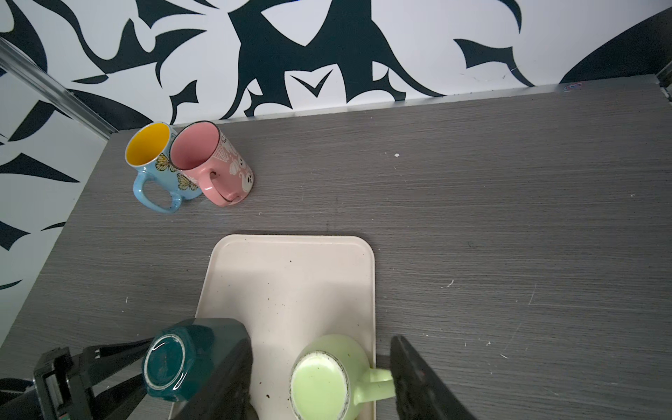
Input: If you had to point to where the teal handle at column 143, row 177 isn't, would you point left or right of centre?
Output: Right
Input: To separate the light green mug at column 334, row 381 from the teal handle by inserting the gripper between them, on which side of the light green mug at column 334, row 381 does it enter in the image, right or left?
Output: Left
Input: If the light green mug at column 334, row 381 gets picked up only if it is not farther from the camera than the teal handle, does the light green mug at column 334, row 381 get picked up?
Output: Yes
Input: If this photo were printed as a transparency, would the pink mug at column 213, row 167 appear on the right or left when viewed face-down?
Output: Right
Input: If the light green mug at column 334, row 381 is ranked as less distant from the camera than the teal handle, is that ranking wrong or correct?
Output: Correct
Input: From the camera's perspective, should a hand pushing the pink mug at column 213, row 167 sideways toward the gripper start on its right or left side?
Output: Left
